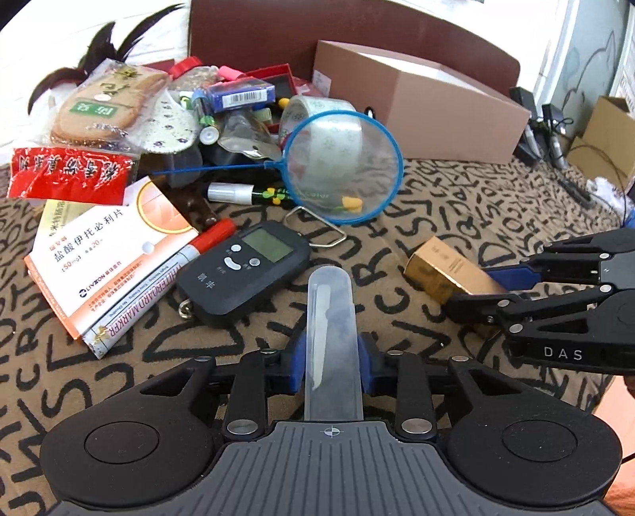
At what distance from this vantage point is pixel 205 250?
0.617 ft

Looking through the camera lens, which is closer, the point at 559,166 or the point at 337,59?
the point at 337,59

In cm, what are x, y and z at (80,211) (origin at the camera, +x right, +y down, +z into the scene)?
(-16.6, -3.9, 14.3)

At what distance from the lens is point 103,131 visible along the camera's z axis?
0.141 meters

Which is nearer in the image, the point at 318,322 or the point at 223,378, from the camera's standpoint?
the point at 223,378

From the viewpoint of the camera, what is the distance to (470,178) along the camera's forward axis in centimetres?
35.9

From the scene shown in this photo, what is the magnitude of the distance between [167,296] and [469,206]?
11.95 inches

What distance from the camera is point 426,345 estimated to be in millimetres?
169

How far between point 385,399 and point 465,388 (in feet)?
0.241

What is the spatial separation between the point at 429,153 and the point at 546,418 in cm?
37.8

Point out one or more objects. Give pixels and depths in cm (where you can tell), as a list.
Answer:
- pinkish cardboard box [417, 99]: 29.2 cm
- red packet [67, 170]
- gold box [441, 266]: 18.4 cm
- whiteboard marker [158, 286]: 15.8 cm
- black digital scale [246, 270]: 16.7 cm
- white-orange medicine box [99, 254]: 13.9 cm

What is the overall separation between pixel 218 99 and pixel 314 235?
15.1cm

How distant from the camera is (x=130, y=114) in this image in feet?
0.556

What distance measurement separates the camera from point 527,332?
0.108 m

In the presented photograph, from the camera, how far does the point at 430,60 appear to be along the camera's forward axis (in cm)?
50.2

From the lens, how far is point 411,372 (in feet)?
0.283

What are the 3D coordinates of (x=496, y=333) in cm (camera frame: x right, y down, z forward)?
(11.6, 4.4, 18.0)

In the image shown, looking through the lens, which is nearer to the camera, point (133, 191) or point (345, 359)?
point (345, 359)
